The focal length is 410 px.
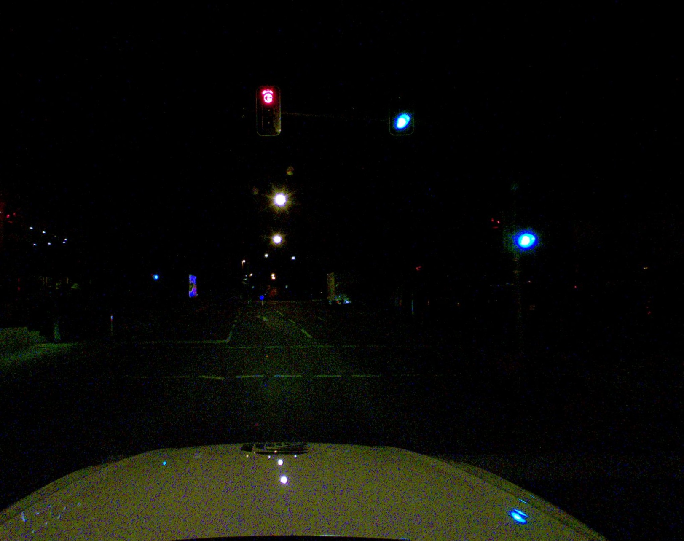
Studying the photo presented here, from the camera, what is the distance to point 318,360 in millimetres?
9001

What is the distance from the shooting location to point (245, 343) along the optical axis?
11724mm

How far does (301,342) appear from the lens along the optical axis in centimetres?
1216

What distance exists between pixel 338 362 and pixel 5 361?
281 inches

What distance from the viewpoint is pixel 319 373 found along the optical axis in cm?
757

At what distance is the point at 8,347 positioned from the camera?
8.91m

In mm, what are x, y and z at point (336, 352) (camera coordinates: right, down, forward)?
(-155, 2016, 10203)

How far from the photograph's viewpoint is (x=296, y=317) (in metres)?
23.8

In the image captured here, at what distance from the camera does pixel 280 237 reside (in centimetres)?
4862

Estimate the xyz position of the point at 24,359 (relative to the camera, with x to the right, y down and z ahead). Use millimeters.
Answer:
(-6966, 1938, 7899)

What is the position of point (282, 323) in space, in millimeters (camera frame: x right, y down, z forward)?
(-2902, 2504, 19426)

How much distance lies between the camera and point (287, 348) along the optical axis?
35.1ft

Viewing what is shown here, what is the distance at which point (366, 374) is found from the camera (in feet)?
24.9
